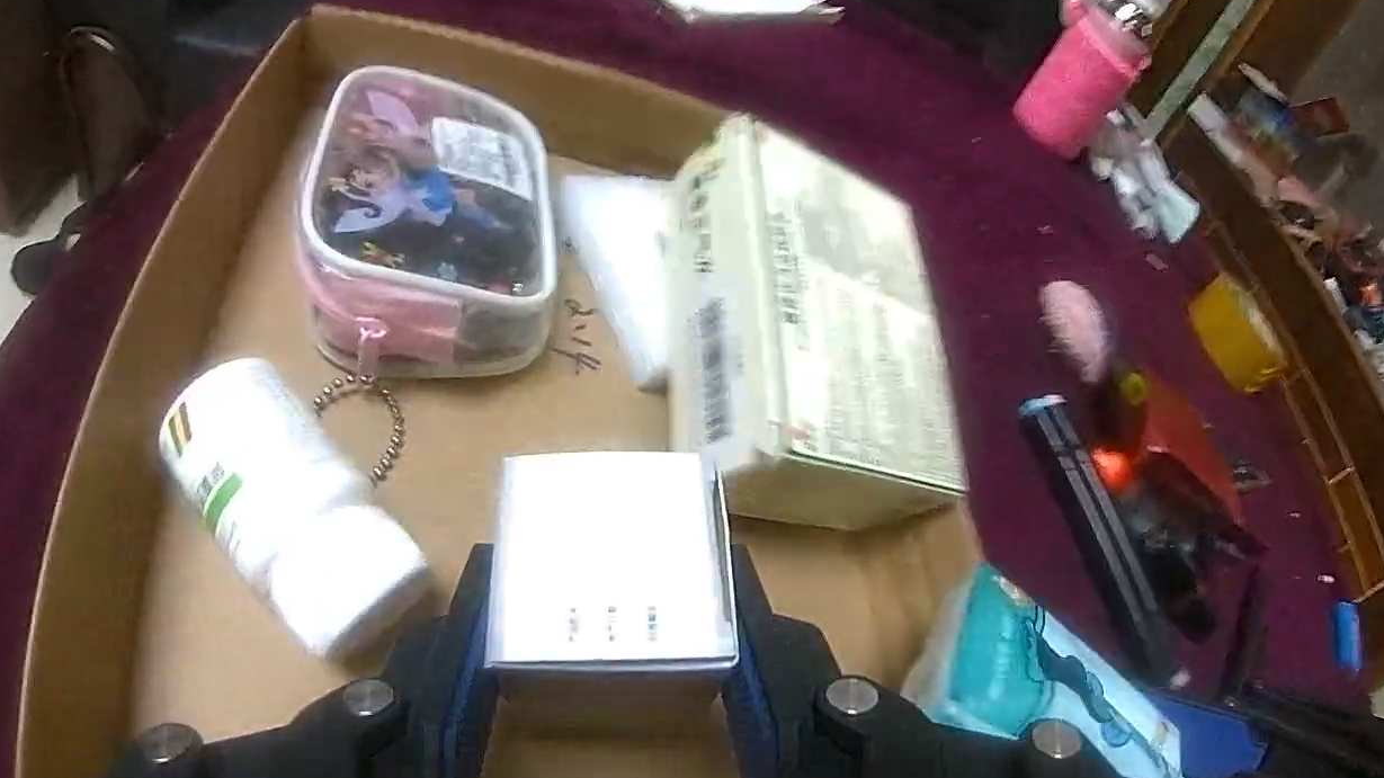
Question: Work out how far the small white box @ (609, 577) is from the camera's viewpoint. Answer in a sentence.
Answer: Relative to the camera, the small white box @ (609, 577) sits at a depth of 10 centimetres.

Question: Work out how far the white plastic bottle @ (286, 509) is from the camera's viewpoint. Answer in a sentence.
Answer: Relative to the camera, the white plastic bottle @ (286, 509) sits at a depth of 11 centimetres.

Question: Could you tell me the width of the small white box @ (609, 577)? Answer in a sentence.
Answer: The real-world width of the small white box @ (609, 577) is close to 4 centimetres.

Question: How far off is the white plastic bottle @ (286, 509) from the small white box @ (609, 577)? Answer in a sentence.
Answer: The straight-line distance between the small white box @ (609, 577) and the white plastic bottle @ (286, 509) is 6 centimetres.

